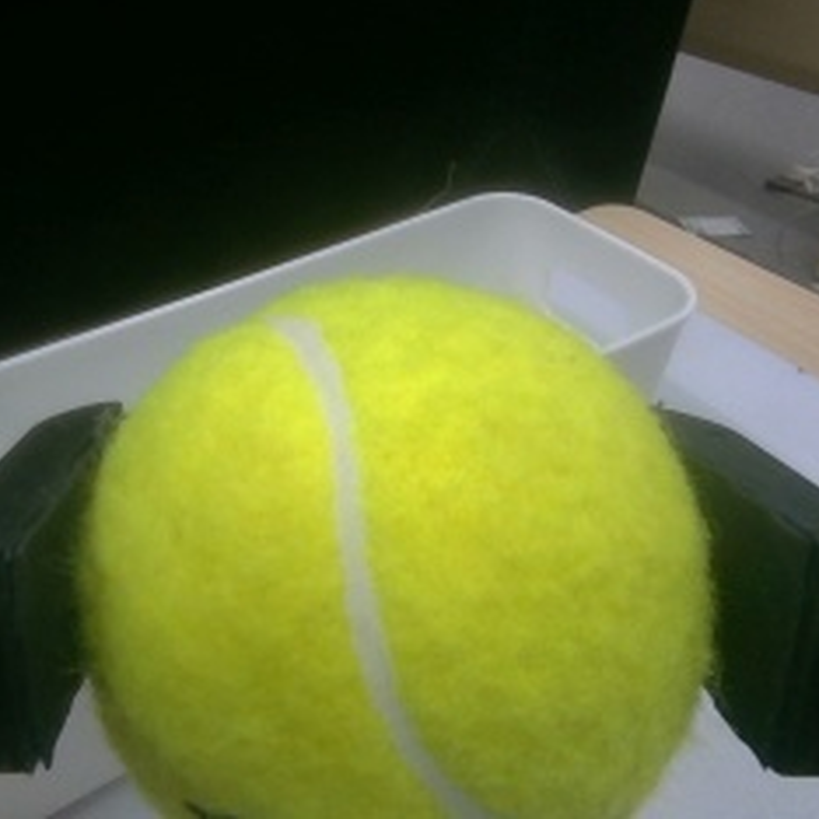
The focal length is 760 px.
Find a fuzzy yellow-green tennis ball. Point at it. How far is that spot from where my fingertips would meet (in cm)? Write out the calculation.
Where the fingertips would meet: at (367, 443), depth ≈ 11.2 cm
Fuzzy yellow-green tennis ball: at (397, 582), depth ≈ 5.9 cm
Ahead = object depth - fingertip depth = 5.9 - 11.2 = -5.3 cm
Right of the fingertips ≈ -0.2 cm
Down from the fingertips ≈ 0.8 cm
Total distance = √(ahead² + right² + down²) = √((-5.3)² + (-0.2)² + 0.8²) = 5.4 cm
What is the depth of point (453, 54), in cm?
126.1
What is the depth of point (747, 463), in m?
0.082
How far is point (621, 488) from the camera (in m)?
0.066
